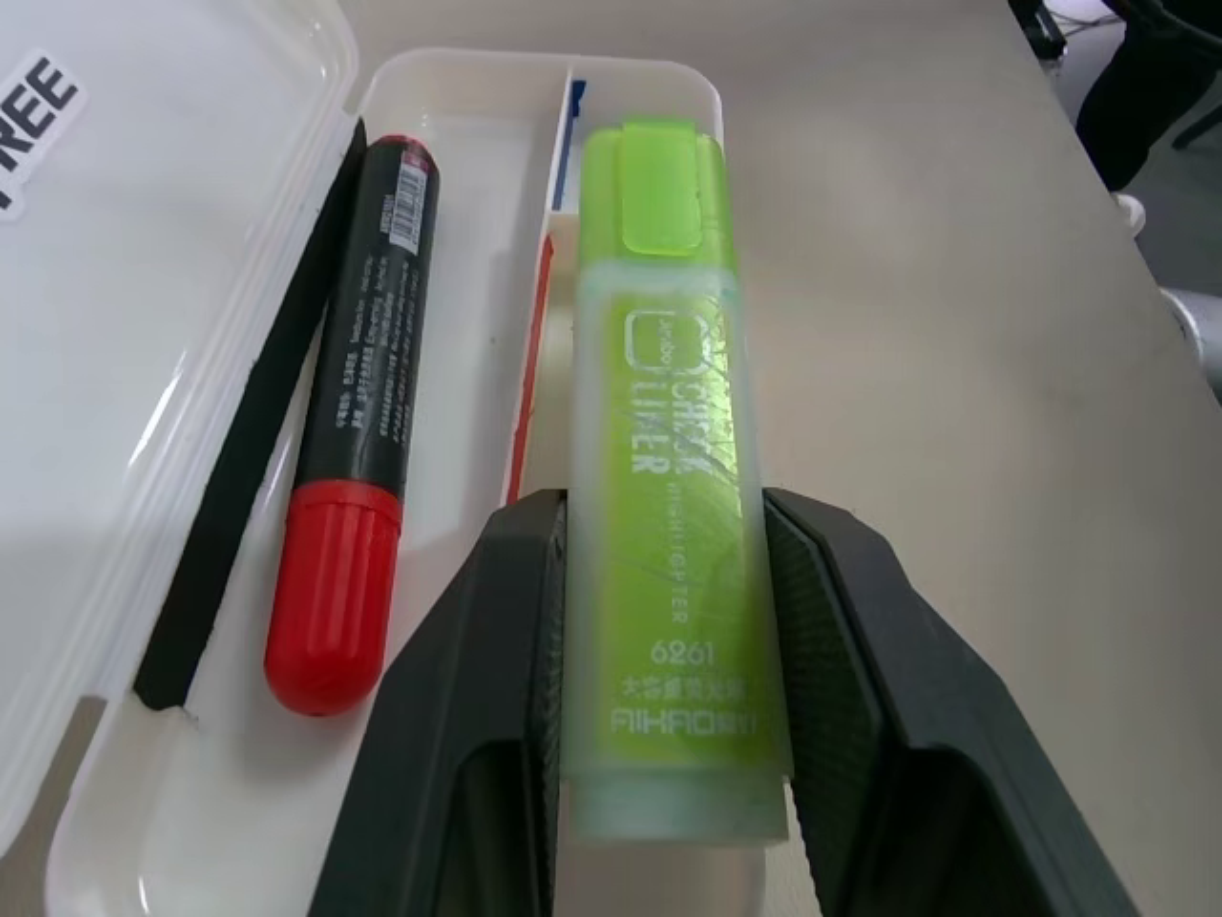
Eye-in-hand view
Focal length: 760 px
Does the green marker @ column 673, row 478 measure over 10 millimeters across? Answer yes or no.
yes
Which way along the image's horizontal axis does the green marker @ column 673, row 478 need to go to meet the red marker @ column 354, row 518? Reply with left or right.
left
